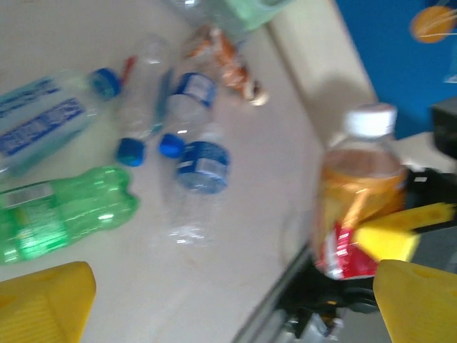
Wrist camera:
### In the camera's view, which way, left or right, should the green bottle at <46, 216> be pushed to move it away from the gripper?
left

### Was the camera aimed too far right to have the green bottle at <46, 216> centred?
yes

